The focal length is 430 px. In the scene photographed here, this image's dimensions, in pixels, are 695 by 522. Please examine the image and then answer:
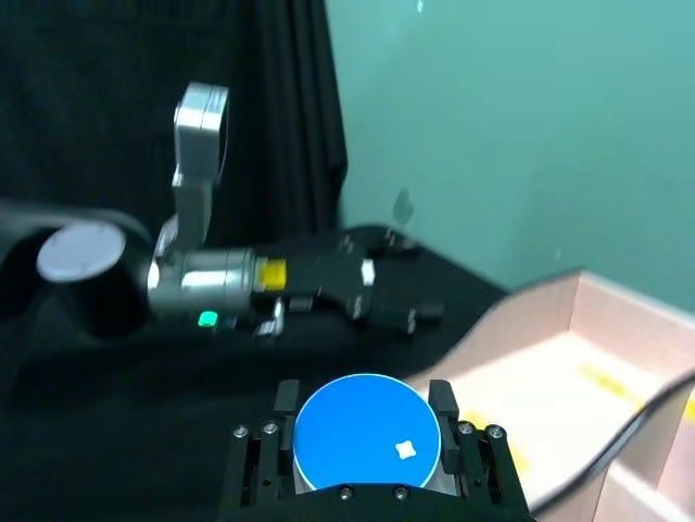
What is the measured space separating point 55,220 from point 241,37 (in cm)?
65.3

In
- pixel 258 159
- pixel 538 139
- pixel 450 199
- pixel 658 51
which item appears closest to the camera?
pixel 658 51

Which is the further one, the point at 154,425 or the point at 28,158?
the point at 28,158

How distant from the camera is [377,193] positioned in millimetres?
880

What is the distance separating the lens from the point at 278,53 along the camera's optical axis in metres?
0.87

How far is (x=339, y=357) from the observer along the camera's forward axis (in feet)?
1.54

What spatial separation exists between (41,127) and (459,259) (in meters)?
0.72

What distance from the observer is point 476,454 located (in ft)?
0.43

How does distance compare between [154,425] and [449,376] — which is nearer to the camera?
[449,376]

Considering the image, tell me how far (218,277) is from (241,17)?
27.83 inches

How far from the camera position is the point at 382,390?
15.0cm

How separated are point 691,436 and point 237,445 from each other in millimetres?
243

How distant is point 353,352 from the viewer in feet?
1.56

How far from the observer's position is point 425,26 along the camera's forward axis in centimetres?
63.5

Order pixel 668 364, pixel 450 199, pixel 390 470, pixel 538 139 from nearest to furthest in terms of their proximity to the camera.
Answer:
1. pixel 390 470
2. pixel 668 364
3. pixel 538 139
4. pixel 450 199

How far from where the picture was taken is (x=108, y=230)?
32.3cm

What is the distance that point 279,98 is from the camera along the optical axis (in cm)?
89.9

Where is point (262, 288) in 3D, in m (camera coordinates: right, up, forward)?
(-0.064, -0.021, 0.331)

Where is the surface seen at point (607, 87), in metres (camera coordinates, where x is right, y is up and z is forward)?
(0.259, 0.171, 0.417)

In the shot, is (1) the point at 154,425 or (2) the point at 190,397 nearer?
(1) the point at 154,425

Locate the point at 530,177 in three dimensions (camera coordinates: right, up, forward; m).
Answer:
(0.230, 0.103, 0.527)

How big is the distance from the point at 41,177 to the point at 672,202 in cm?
88.0

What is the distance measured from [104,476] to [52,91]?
635 millimetres
